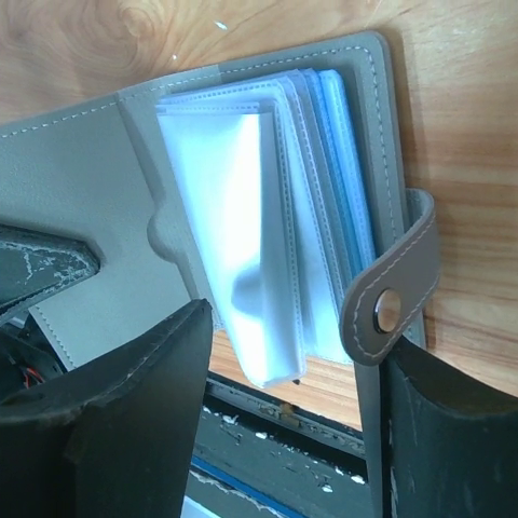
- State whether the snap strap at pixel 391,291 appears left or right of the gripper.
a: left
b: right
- b
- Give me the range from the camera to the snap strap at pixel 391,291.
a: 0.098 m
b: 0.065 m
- a
